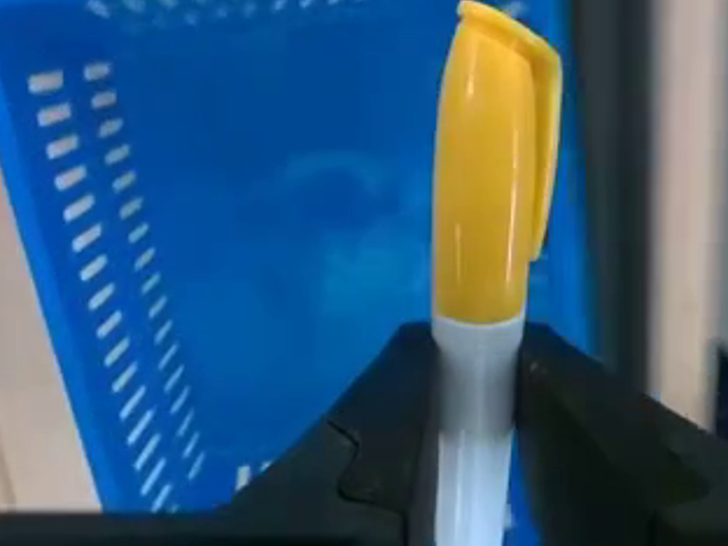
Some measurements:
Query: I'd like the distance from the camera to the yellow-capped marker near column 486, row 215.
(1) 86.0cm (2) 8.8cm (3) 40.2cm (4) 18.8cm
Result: (2) 8.8cm
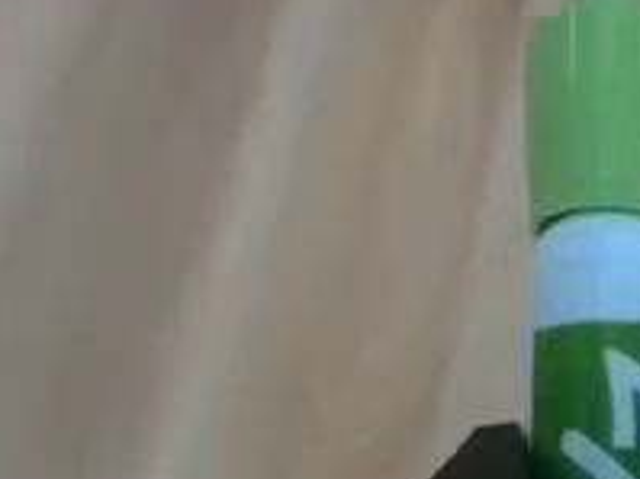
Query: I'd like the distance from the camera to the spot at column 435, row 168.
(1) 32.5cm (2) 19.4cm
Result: (2) 19.4cm
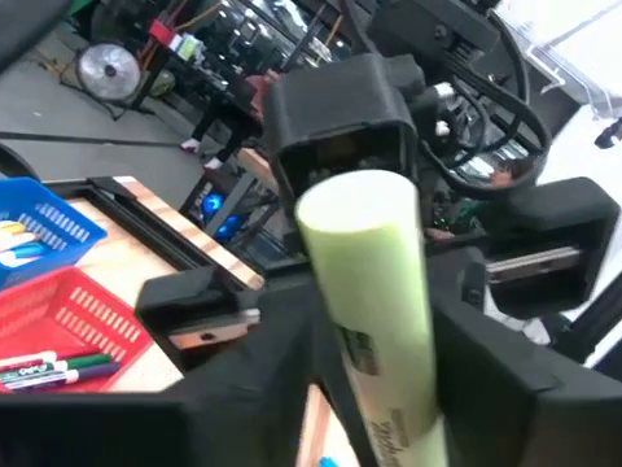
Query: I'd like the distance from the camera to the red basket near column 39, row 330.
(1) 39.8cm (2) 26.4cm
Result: (1) 39.8cm
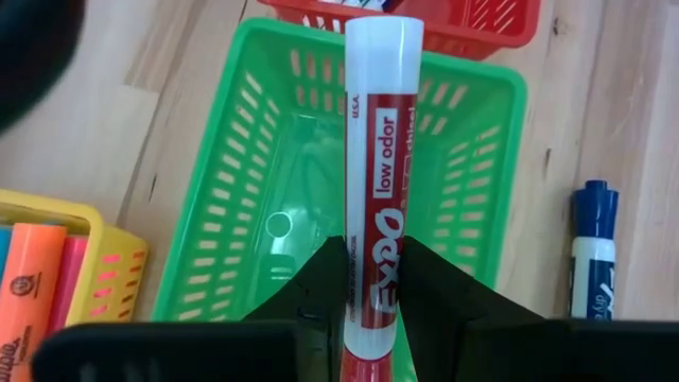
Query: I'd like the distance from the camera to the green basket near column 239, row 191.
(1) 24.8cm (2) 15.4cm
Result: (2) 15.4cm
